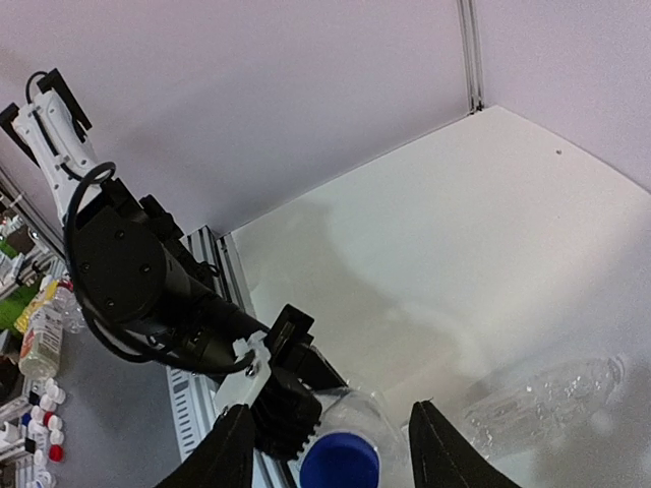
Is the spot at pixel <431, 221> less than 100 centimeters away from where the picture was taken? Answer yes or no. yes
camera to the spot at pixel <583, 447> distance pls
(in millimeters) 257 millimeters
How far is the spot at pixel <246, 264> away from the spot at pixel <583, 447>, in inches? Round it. 23 inches
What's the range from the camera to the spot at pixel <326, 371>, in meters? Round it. 0.21 meters
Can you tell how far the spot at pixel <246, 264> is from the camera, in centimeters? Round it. 60 centimeters
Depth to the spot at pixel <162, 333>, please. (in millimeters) 208 millimeters
